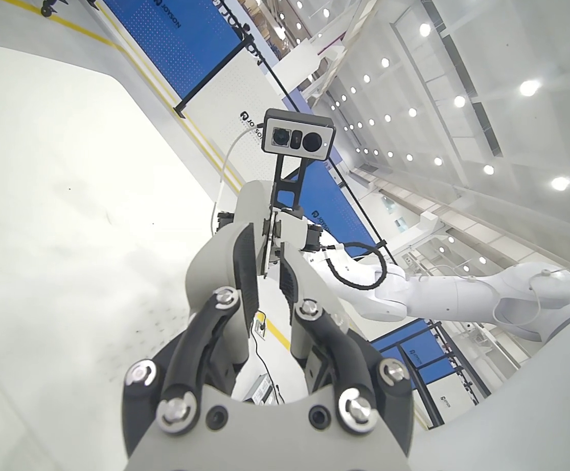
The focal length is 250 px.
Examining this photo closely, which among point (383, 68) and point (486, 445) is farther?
point (383, 68)

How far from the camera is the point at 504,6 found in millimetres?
3336

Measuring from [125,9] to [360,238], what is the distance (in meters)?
3.823

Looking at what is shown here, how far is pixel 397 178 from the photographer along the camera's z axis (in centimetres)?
706.0

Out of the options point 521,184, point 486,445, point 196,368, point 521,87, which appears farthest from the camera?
point 521,184

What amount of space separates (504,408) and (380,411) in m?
0.416

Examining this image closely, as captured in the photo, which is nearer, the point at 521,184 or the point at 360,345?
the point at 360,345

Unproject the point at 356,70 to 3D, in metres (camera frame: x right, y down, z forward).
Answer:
(1.845, -4.284, 6.485)

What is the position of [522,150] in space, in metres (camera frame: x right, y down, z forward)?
(4.212, -1.515, 4.257)

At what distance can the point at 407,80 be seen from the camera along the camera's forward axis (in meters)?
5.433

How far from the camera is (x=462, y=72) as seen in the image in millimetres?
4519

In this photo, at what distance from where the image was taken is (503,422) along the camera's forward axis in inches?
11.54

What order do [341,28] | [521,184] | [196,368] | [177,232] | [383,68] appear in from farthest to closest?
[383,68], [341,28], [521,184], [177,232], [196,368]

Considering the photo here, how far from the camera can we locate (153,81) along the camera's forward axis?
277.6 cm

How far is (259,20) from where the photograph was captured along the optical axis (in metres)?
5.720

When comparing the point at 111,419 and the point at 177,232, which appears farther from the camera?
the point at 177,232

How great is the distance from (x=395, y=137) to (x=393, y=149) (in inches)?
14.38

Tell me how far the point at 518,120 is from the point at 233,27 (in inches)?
188.00

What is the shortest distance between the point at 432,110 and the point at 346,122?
229.1 cm

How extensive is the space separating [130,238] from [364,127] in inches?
306.09

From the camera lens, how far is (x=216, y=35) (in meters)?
2.584

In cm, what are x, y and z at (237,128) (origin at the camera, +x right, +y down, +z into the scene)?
(-55.6, -126.5, 291.6)

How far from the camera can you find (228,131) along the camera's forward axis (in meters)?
2.935
